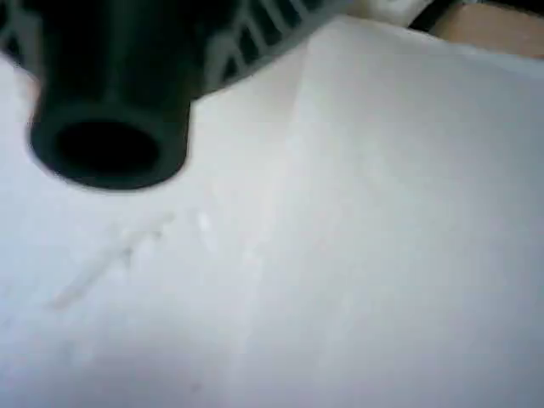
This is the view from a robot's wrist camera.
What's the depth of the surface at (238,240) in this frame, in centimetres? About 20.8 centimetres.
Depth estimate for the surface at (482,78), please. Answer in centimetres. About 15.6 centimetres.
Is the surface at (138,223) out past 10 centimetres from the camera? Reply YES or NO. YES.
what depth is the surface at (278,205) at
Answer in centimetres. About 19.5 centimetres.
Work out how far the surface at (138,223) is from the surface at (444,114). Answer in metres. About 0.159 metres.
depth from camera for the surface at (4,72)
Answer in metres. About 0.168 metres.
